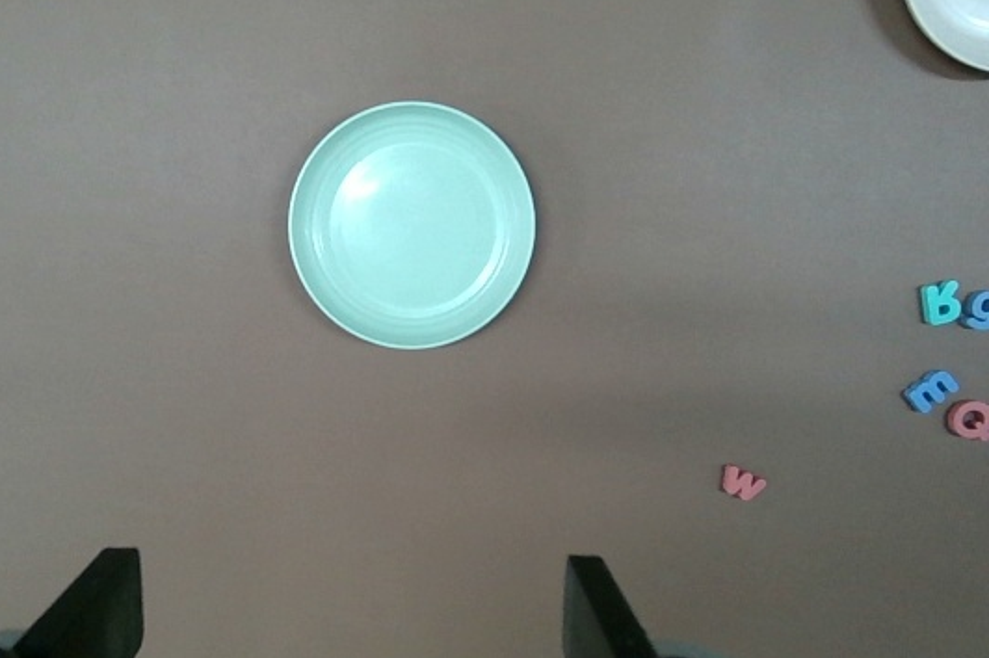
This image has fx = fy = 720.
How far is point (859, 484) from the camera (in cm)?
63.3
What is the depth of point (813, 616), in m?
0.654
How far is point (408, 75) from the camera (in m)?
0.591
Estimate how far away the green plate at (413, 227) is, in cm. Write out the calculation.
True size ≈ 20.2 cm
Opposite edges: (289, 225), (536, 225)
Size in pixels = 536 − 289 = 247 px
Distance = focal length × true size ÷ size in pixels = 720 × 20.2 ÷ 247 = 58.9 cm
